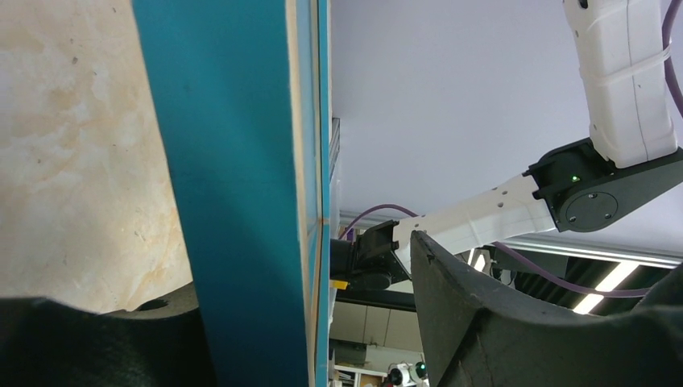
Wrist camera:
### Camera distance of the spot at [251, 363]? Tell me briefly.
That's 2.4 inches.

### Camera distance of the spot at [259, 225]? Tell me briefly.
That's 2.1 inches.

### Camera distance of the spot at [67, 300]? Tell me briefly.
That's 4.7 inches.

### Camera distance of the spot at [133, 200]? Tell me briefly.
That's 5.7 inches.

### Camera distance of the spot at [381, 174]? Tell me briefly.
That's 32.4 inches.

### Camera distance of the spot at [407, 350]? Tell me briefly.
That's 158.1 inches.

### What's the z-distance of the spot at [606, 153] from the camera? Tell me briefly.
It's 14.1 inches away.

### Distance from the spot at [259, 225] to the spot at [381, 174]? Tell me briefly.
Best guess: 30.7 inches.

